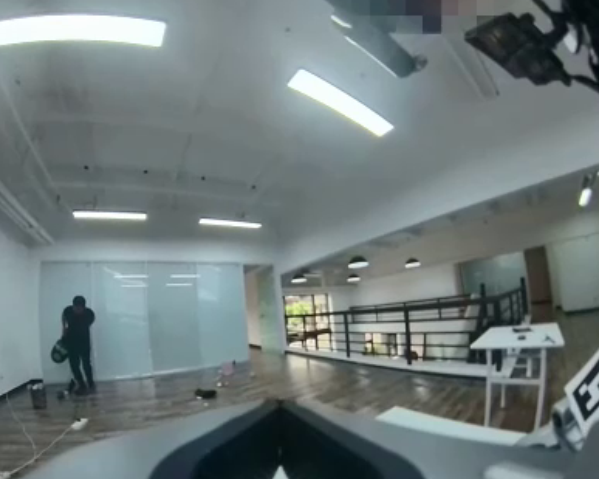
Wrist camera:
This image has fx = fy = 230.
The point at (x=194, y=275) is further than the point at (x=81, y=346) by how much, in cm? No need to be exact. The point at (x=194, y=275) is 196 cm farther back.
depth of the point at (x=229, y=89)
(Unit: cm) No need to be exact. That's 249 cm.
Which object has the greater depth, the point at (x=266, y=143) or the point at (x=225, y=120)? Looks like the point at (x=266, y=143).
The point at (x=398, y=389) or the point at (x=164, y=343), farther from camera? The point at (x=164, y=343) is the farther one.
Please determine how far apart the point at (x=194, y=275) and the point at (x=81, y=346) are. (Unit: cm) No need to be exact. About 244 cm, straight-line.
